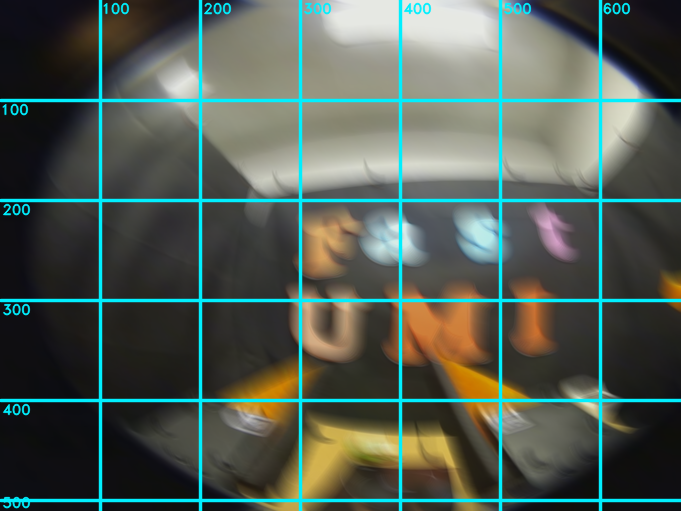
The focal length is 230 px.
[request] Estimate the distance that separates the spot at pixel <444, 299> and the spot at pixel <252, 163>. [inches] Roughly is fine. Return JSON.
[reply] {"result_in": 98}
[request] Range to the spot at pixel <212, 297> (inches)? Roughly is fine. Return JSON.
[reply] {"result_in": 31}
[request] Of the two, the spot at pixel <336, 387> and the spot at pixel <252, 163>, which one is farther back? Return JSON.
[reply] {"result": "spot at pixel <252, 163>"}
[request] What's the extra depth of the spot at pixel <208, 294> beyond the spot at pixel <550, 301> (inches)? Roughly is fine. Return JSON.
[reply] {"result_in": 9}
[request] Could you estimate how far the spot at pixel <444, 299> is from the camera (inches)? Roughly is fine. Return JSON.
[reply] {"result_in": 27}
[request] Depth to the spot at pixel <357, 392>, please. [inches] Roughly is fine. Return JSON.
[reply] {"result_in": 27}
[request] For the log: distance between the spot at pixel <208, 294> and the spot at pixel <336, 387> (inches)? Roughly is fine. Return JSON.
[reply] {"result_in": 25}
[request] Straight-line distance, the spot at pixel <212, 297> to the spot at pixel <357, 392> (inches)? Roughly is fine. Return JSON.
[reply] {"result_in": 27}
